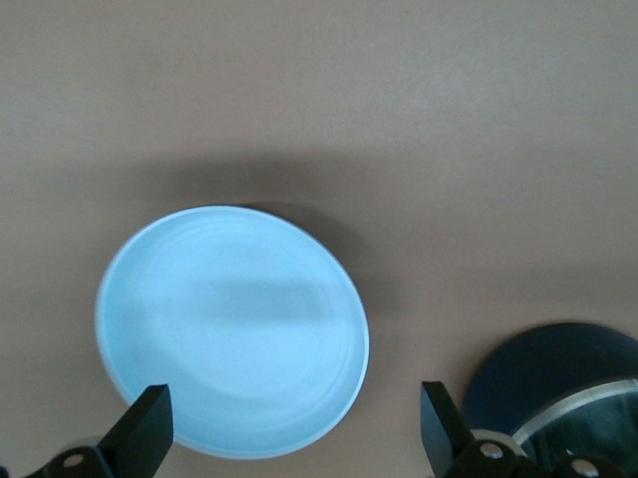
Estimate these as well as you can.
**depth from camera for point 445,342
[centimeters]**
Roughly 32.2 centimetres.

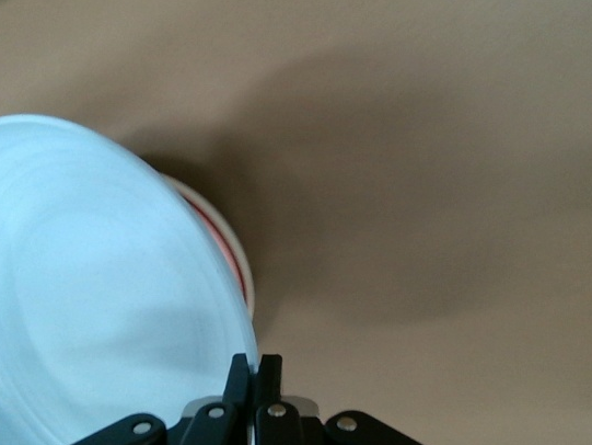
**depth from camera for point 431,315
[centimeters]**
Roughly 33.3 centimetres.

